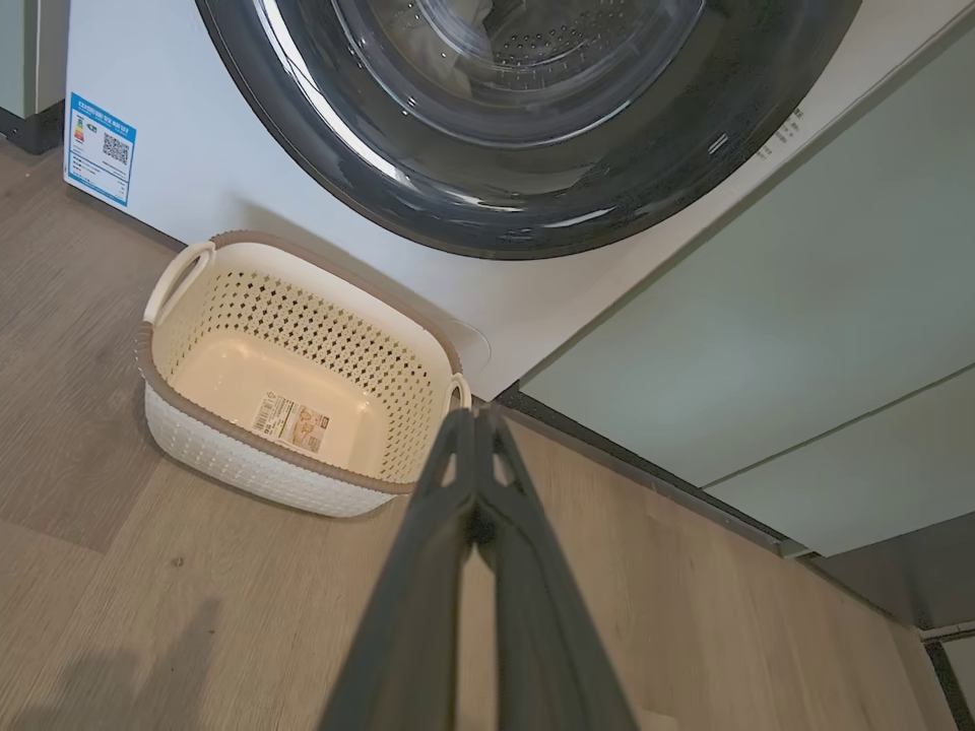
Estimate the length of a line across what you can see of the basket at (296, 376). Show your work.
Real size ≈ 24.1 cm
Edges: (238, 487), (349, 275)
Size in the image = sqrt((349 - 238)^2 + (487 - 275)^2) = 239 px
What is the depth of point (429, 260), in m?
0.56
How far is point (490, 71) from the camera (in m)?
0.42
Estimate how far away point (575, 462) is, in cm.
82.9
